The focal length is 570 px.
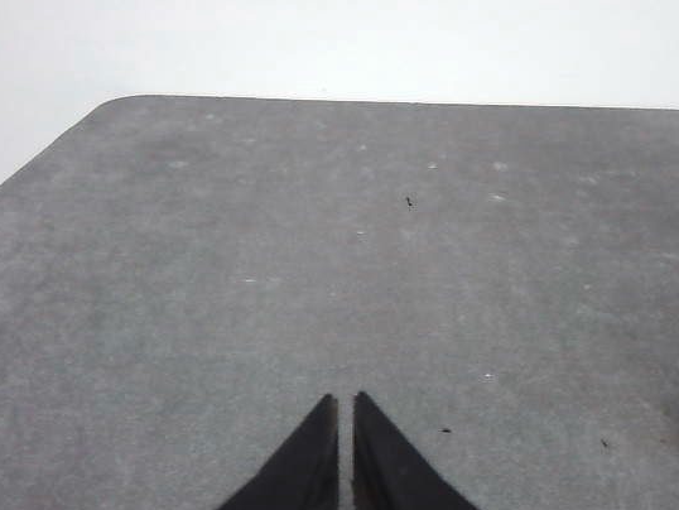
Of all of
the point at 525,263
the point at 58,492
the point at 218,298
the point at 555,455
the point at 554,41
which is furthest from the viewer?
the point at 554,41

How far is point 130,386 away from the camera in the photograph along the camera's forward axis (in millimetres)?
289

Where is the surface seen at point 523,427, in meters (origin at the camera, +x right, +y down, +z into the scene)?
(0.088, 0.083, 0.272)

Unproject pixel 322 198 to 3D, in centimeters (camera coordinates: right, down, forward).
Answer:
(-1.4, -4.7, 48.3)

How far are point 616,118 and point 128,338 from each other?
0.617 metres

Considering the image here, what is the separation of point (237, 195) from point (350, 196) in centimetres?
9.5

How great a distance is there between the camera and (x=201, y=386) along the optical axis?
0.952ft

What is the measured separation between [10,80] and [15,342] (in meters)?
0.516

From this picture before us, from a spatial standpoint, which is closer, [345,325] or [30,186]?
[345,325]

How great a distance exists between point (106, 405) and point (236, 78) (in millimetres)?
517

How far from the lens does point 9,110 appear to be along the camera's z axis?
72.5cm

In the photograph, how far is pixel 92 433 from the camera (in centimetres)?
26.3

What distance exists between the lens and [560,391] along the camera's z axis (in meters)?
0.293

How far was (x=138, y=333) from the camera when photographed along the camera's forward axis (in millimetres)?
325

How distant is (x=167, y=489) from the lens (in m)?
0.239

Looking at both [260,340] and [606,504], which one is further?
[260,340]

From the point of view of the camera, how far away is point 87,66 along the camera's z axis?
2.294 feet

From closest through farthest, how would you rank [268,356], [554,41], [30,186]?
[268,356] < [30,186] < [554,41]

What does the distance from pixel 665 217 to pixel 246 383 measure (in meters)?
0.370

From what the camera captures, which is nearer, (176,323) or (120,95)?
(176,323)

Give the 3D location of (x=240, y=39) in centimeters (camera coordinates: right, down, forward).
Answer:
(-11.6, -25.3, 68.5)

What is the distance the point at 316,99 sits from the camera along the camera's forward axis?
72.2cm

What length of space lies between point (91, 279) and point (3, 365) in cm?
8.4
